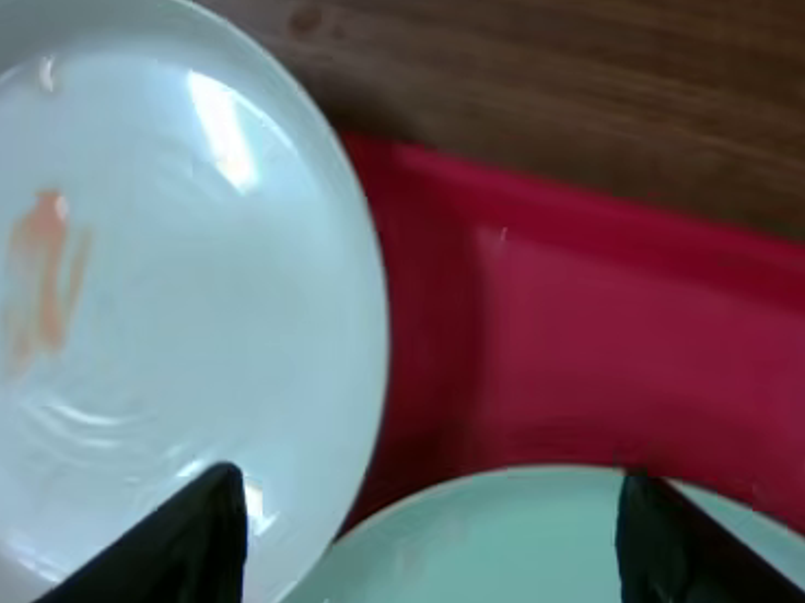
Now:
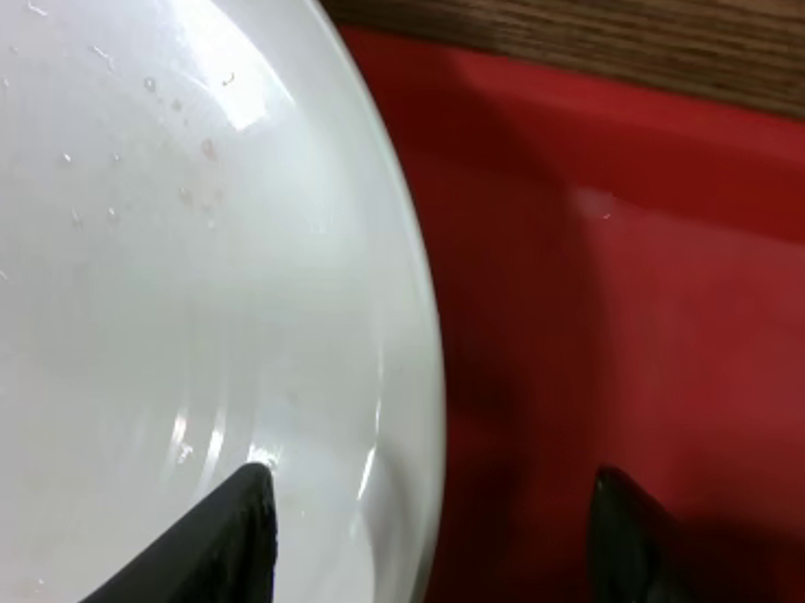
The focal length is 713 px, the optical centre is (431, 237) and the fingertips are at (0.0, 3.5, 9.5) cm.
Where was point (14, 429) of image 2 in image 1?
[127, 370]
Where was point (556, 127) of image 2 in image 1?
[461, 192]
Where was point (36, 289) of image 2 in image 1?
[148, 281]
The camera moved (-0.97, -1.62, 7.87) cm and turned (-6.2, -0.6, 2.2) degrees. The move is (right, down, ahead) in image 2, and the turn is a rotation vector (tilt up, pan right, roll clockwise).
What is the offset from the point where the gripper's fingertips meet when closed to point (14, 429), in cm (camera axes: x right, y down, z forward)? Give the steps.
Match in image 1: (127, 370)
Lens distortion: small
With the camera's turn undone = (127, 370) rotated by (6.2, 0.6, -2.2) degrees = (144, 302)
Disparity in x = 144 − 14 = 130 px
Pixels from centre = 144 − 431 = -287 px
Depth = (focal length × move right − pixels from centre × move ahead) ÷ disparity = (713 × (-0.97) − (-287) × 7.87) ÷ 130 = (-691.61 − (-2258.69)) ÷ 130 = 1567.08 ÷ 130 = 12.1 cm
Right of the camera = (x − centre x) × depth ÷ focal length = (14 − 431) × 12.1 ÷ 713 = -7.1 cm
Down from the camera = (y − centre y) × depth ÷ focal length = (429 − 237) × 12.1 ÷ 713 = 3.3 cm
Offset = (right, down, depth) − fingertips = (-7.1, 3.3, 12.1) − (0.0, 3.5, 9.5) = (-7.1, -0.2, 2.6) cm
Would closing now pinch that exact spot? no
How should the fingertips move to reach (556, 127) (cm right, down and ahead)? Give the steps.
Match in image 1: (461, 192)
Lens distortion: small
With the camera's turn undone = (461, 192) rotated by (6.2, 0.6, -2.2) degrees = (466, 112)
Disparity in x = 466 − 556 = -90 px
Pixels from centre = 466 − 431 = 35 px
Depth = (focal length × move right − pixels from centre × move ahead) ÷ disparity = (713 × (-0.97) − 35 × 7.87) ÷ (-90) = (-691.61 − 275.45) ÷ (-90) = -967.06 ÷ (-90) = 10.7 cm
Right of the camera = (x − centre x) × depth ÷ focal length = (556 − 431) × 10.7 ÷ 713 = 1.9 cm
Down from the camera = (y − centre y) × depth ÷ focal length = (127 − 237) × 10.7 ÷ 713 = -1.7 cm
Offset = (right, down, depth) − fingertips = (1.9, -1.7, 10.7) − (0.0, 3.5, 9.5) = (1.9, -5.2, 1.2) cm
Would closing now pinch that exact spot? no
